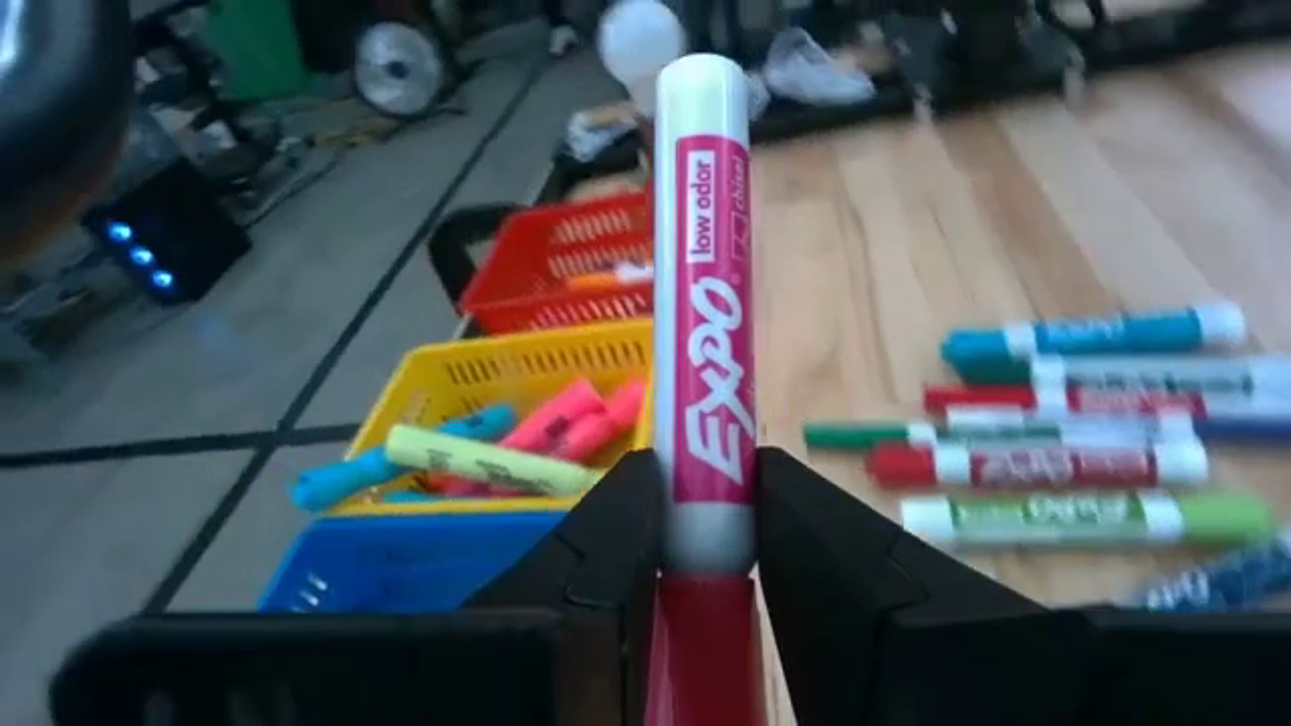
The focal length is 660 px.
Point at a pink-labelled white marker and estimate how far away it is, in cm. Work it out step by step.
Location: (707, 422)
Opposite edges: (656, 314), (751, 314)
Size in the image = 751 - 656 = 95 px
Actual size: about 1.5 cm
Depth = focal length * actual size / size in the image = 660 * 1.5 / 95 = 10.4 cm
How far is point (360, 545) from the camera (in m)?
0.281
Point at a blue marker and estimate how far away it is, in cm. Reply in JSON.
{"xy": [1177, 331], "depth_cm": 28.5}
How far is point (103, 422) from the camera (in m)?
2.295
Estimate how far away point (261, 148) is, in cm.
366.0
